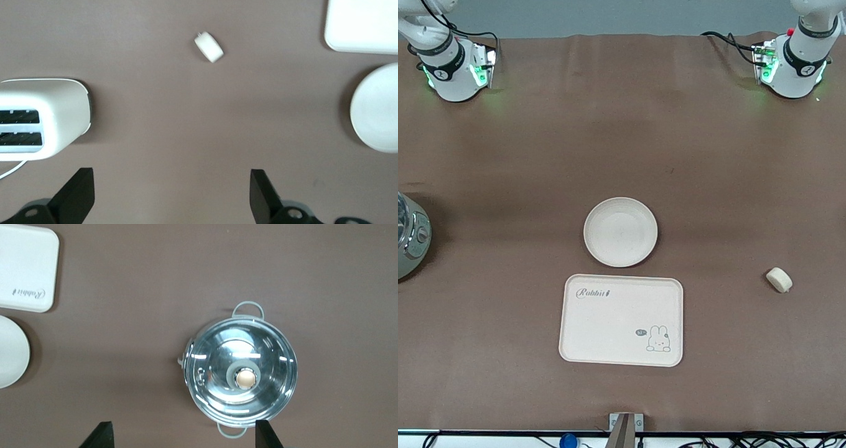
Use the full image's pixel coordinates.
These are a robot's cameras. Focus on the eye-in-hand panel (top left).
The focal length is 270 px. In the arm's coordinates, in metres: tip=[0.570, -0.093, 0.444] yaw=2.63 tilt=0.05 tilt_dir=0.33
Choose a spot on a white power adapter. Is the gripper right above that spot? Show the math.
White power adapter: at (208, 46)
Where the gripper would land: (190, 87)
Gap right in the picture ≈ 0.040 m
Gap up in the picture ≈ 0.091 m
Picture right, in the arm's axes = (cos(yaw), sin(yaw)) = (cos(2.63), sin(2.63)) = (-0.872, 0.490)
Picture up, in the arm's axes = (-sin(yaw), cos(yaw)) = (-0.490, -0.872)
Move = gap right × picture right + gap up × picture up = 0.040 × (-0.872, 0.490) + 0.091 × (-0.490, -0.872) = (-0.079, -0.060) m
Target = tip + move = (0.570, -0.093) + (-0.079, -0.060) = (0.491, -0.153) m
Distance to move = √((-0.079)² + (-0.060)²) = 0.099 m
Lined up (within 0.02 m)? 0.099 ≥ 0.02, so no
